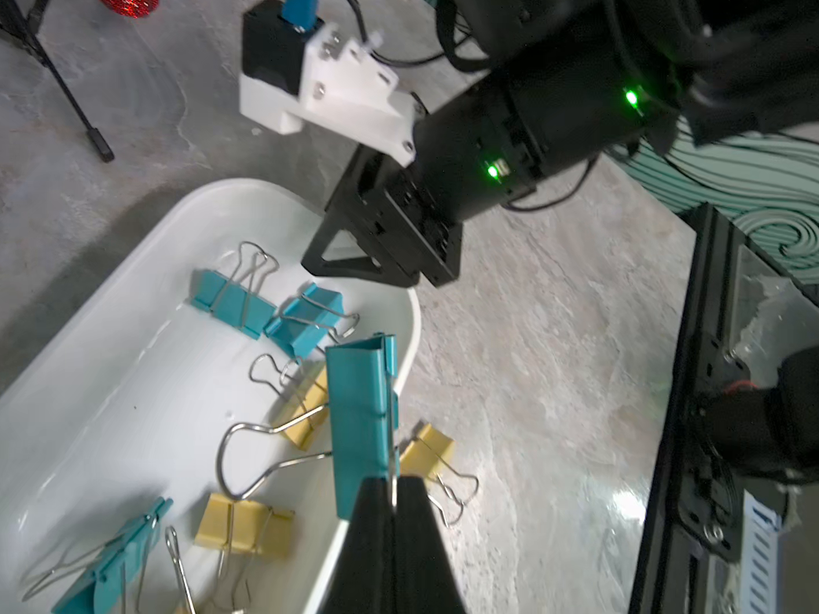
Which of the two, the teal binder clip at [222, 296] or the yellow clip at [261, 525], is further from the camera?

teal binder clip

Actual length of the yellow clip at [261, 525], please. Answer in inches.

2.0

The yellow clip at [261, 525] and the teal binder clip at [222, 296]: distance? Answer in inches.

5.3

